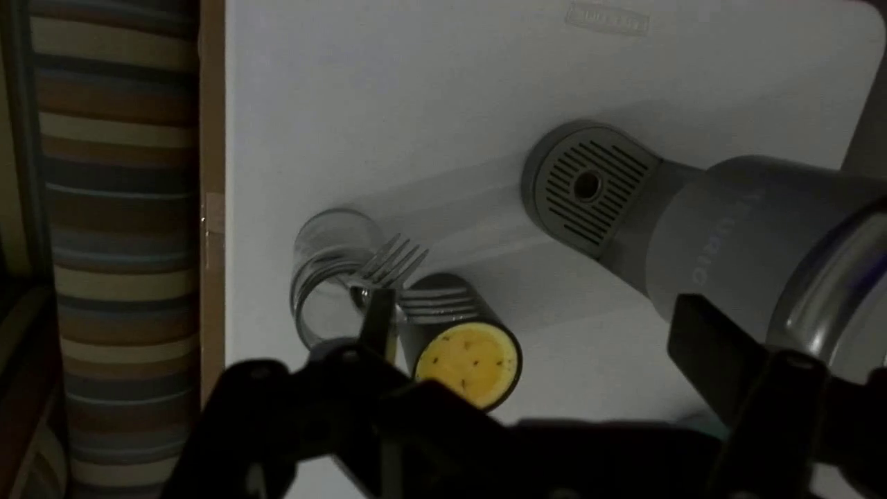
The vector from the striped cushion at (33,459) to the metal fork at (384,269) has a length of 43.9 centimeters.
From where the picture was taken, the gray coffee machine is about 22.1 centimeters away.
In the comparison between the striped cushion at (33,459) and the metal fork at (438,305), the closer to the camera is the metal fork.
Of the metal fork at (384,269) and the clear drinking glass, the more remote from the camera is the clear drinking glass.
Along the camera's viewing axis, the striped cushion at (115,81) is 41.8 centimeters out.
